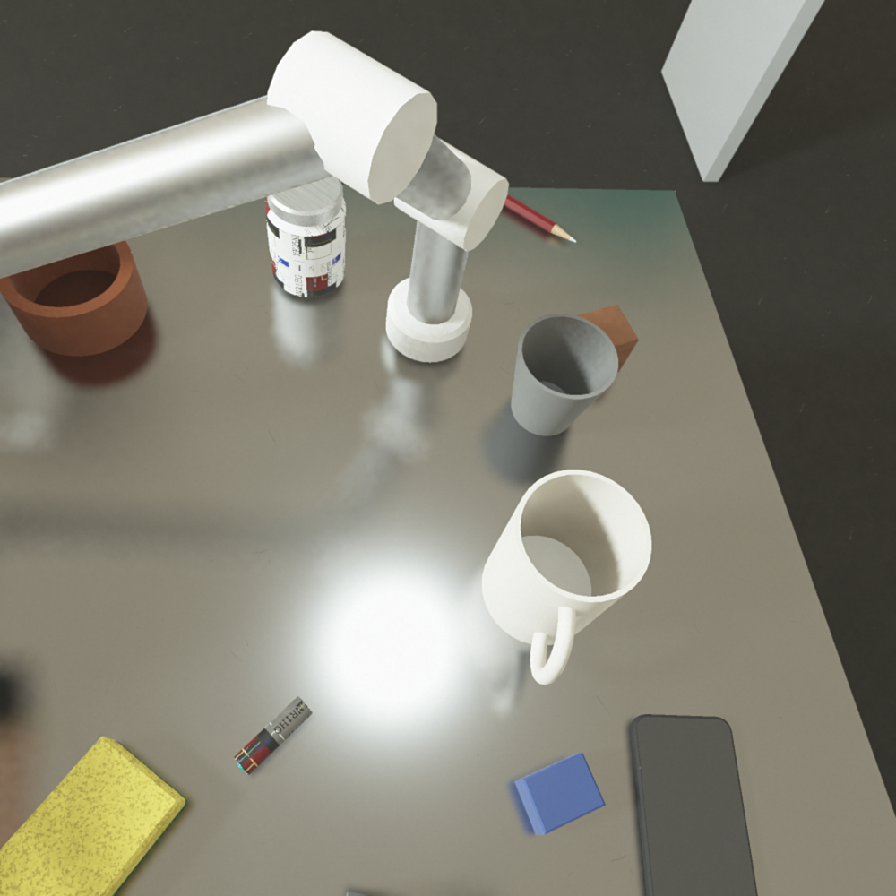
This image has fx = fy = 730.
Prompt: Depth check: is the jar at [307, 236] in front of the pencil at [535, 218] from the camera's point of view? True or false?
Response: True.

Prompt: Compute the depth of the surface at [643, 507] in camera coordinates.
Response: 565 mm.

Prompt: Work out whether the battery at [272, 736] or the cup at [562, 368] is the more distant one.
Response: The cup.

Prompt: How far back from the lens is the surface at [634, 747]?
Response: 475 mm.

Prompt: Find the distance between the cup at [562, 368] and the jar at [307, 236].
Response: 221 mm.

